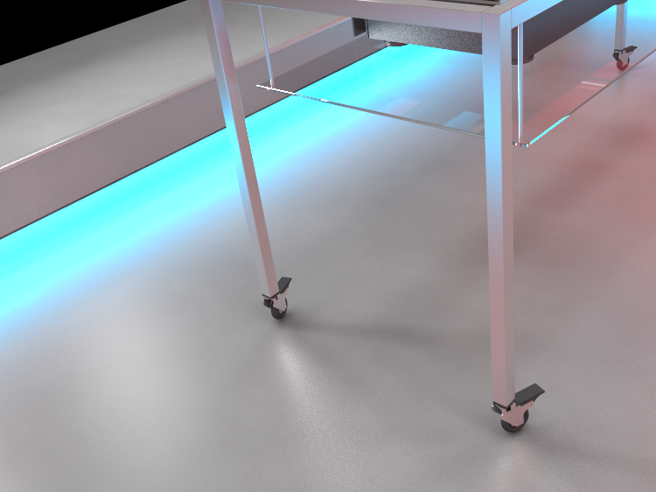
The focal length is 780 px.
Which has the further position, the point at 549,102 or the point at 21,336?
the point at 21,336

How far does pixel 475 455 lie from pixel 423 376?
0.20 metres

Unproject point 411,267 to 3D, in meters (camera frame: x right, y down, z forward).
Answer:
(0.18, 0.05, 1.67)

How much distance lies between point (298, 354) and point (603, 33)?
80 cm

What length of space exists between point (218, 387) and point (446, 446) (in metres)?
0.44

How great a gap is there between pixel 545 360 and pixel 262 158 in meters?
1.14

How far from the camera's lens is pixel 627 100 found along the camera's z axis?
7.40ft

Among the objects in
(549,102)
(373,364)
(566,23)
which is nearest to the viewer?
(549,102)

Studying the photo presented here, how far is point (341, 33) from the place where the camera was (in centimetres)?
246

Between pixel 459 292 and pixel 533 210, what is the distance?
36 cm

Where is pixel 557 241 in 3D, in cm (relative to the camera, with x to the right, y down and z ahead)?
(50, -1, 168)

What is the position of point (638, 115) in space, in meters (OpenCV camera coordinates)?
(0.87, -0.37, 2.16)

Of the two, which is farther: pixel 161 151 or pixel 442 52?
pixel 161 151

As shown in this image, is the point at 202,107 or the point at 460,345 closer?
the point at 460,345

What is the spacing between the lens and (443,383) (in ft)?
4.43

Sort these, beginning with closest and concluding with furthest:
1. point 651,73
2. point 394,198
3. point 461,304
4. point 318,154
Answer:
1. point 461,304
2. point 394,198
3. point 318,154
4. point 651,73

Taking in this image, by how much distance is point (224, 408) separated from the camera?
1.37 m

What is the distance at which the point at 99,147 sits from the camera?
194cm

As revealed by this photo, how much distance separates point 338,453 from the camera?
1246mm

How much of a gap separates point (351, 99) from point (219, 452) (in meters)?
0.61

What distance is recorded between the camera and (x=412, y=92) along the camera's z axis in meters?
1.23

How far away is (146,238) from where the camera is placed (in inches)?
75.8

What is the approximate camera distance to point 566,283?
5.07 feet
